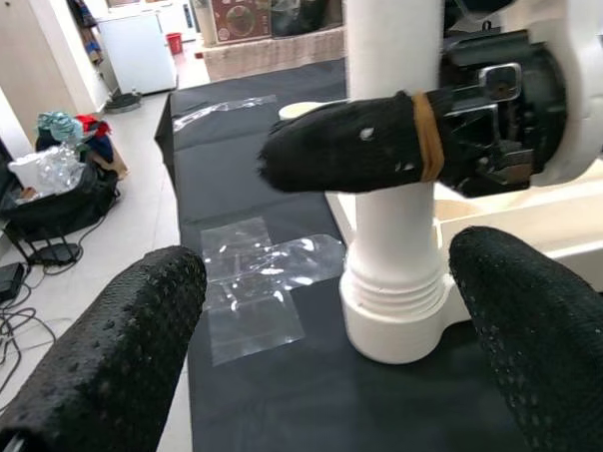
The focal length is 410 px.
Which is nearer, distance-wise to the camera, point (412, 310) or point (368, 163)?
point (368, 163)

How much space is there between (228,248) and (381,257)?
163 mm

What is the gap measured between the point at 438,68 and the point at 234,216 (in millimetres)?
251

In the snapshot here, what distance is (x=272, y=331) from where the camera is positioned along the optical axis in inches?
9.66

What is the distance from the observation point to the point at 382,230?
18.7cm

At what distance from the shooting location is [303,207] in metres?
0.369

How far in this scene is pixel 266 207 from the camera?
378 millimetres

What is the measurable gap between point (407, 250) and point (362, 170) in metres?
0.066

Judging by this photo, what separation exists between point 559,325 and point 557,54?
0.385 feet

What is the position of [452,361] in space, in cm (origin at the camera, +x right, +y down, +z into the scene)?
(7.9, 7.1, 21.2)

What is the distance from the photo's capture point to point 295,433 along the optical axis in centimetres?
18.9

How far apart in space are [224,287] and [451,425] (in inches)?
6.50

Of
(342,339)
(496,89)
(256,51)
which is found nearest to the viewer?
(496,89)

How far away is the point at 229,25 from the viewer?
1.322m

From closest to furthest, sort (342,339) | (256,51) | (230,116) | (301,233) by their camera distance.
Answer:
(342,339) → (301,233) → (230,116) → (256,51)

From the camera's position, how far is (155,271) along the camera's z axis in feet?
0.266

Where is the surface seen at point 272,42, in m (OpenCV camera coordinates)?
(-0.095, -0.602, 1.329)

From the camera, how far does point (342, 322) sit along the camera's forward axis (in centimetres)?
24.5

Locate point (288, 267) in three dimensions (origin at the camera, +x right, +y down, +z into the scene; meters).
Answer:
(-0.009, 0.030, 0.297)

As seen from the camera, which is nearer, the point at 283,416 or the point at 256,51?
the point at 283,416

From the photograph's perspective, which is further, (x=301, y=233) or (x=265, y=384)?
(x=301, y=233)

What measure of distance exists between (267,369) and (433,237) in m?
0.113

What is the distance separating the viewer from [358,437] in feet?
0.607
